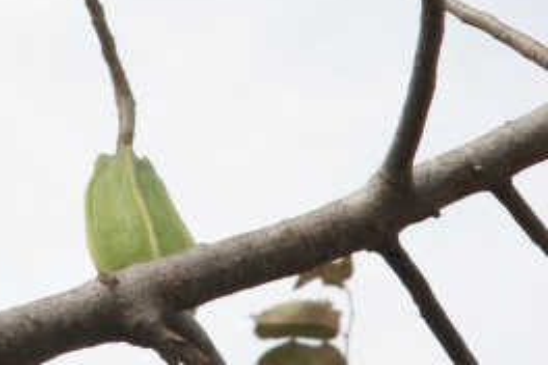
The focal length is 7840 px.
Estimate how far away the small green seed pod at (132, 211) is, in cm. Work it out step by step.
Opposite edges: (111, 153), (146, 262)
Real span ≈ 5.9 cm
Apparent span = sqrt((146 - 111)^2 + (262 - 153)^2) = 114 px
Distance from the camera = focal length * real span / apparent span = 7840 * 5.9 / 114 = 405.8 cm
